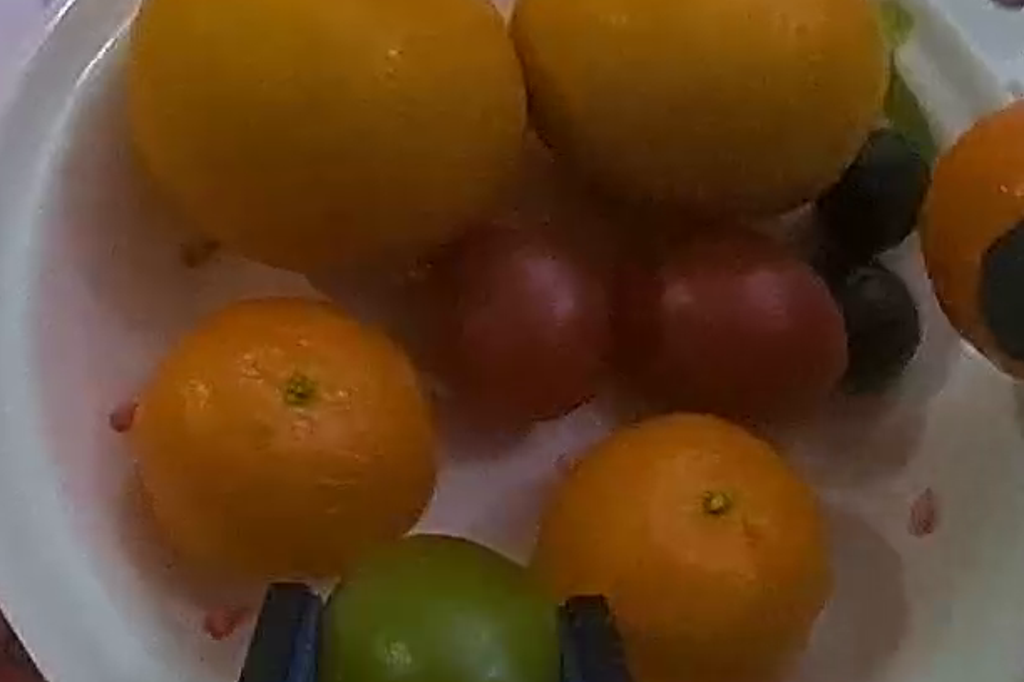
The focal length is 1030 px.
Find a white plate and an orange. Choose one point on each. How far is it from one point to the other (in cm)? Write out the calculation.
White plate: pixel (959, 485), depth ≈ 16.7 cm
Orange: pixel (327, 101), depth ≈ 13.6 cm
Gap across the image ≈ 12.3 cm
Depth gap = 16.7 − 13.6 = 3.1 cm
Distance = √(gap across the image² + depth gap²) = √(12.3² + 3.1²) = 12.7 cm
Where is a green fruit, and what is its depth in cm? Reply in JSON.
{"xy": [439, 636], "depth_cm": 10.7}
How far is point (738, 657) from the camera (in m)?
0.140
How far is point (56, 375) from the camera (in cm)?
15.2
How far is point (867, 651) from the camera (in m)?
0.156
